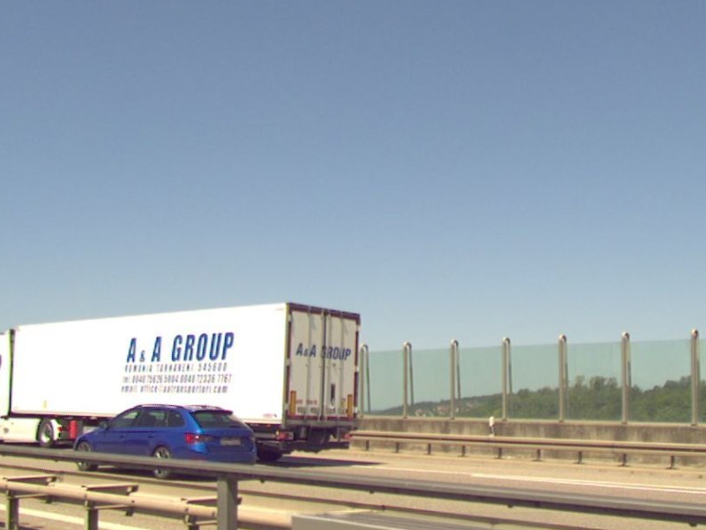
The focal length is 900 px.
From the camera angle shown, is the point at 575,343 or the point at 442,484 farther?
the point at 575,343

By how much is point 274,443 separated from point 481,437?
1350 cm

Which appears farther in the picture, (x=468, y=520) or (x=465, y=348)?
(x=465, y=348)

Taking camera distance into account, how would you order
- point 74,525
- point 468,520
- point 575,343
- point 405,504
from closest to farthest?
point 74,525 < point 468,520 < point 405,504 < point 575,343

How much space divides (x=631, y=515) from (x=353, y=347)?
8871 mm

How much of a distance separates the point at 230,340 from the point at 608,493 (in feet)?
35.2

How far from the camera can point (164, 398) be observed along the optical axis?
24.7 meters

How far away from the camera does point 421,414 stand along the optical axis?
21.6 meters

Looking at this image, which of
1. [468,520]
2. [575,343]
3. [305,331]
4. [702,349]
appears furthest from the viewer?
[575,343]

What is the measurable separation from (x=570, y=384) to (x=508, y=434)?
2.53 metres

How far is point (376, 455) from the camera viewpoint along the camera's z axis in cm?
1509

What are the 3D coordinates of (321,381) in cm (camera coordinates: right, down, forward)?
(-72, 263, 2070)

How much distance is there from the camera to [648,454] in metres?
22.5

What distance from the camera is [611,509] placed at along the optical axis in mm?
13162

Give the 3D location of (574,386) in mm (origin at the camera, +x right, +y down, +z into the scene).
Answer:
(6531, 3458, 25936)

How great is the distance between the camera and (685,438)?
23.0 metres

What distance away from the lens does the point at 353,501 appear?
13.9 metres

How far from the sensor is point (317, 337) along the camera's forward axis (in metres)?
21.0

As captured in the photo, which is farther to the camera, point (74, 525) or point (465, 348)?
point (465, 348)

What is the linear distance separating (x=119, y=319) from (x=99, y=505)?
1954cm

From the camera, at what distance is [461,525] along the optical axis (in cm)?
1098

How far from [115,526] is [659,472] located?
50.9ft

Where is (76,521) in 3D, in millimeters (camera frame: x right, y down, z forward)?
(-3357, 3021, 10721)
